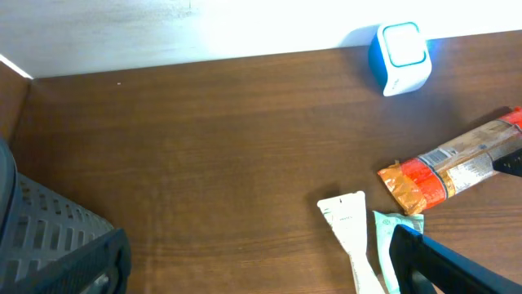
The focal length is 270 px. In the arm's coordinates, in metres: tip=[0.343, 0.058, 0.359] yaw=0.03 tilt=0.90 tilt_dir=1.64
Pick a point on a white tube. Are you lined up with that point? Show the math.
White tube: at (343, 208)
Spot straight below the gripper: (272, 265)
Gap right in the picture ≈ 0.119 m
Gap up in the picture ≈ 0.085 m
Picture right, in the arm's axes = (cos(yaw), sin(yaw)) = (cos(0.03), sin(0.03)) = (1.000, 0.030)
Picture up, in the arm's axes = (-sin(yaw), cos(yaw)) = (-0.030, 1.000)
Move = gap right × picture right + gap up × picture up = 0.119 × (1.000, 0.030) + 0.085 × (-0.030, 1.000) = (0.116, 0.089) m
Goal = tip + move = (0.343, 0.058) + (0.116, 0.089) = (0.459, 0.147) m
Distance to move = √(0.116² + 0.089²) = 0.146 m
Lined up (within 0.02 m)? 0.146 ≥ 0.02, so no
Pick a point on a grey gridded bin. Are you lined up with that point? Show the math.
Grey gridded bin: at (50, 225)
Spot straight below the gripper: (272, 265)
Gap right in the picture ≈ -0.234 m
Gap up in the picture ≈ 0.032 m
Picture right, in the arm's axes = (cos(yaw), sin(yaw)) = (cos(0.03), sin(0.03)) = (1.000, 0.030)
Picture up, in the arm's axes = (-sin(yaw), cos(yaw)) = (-0.030, 1.000)
Move = gap right × picture right + gap up × picture up = -0.234 × (1.000, 0.030) + 0.032 × (-0.030, 1.000) = (-0.235, 0.025) m
Goal = tip + move = (0.343, 0.058) + (-0.235, 0.025) = (0.108, 0.083) m
Distance to move = √((-0.235)² + 0.025²) = 0.236 m
Lined up (within 0.02 m)? 0.236 ≥ 0.02, so no
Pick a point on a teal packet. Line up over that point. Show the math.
Teal packet: at (387, 220)
Spot straight below the gripper: (272, 265)
Gap right in the picture ≈ 0.189 m
Gap up in the picture ≈ 0.066 m
Picture right, in the arm's axes = (cos(yaw), sin(yaw)) = (cos(0.03), sin(0.03)) = (1.000, 0.030)
Picture up, in the arm's axes = (-sin(yaw), cos(yaw)) = (-0.030, 1.000)
Move = gap right × picture right + gap up × picture up = 0.189 × (1.000, 0.030) + 0.066 × (-0.030, 1.000) = (0.187, 0.072) m
Goal = tip + move = (0.343, 0.058) + (0.187, 0.072) = (0.530, 0.130) m
Distance to move = √(0.187² + 0.072²) = 0.200 m
Lined up already (within 0.02 m)? 0.200 ≥ 0.02, so no
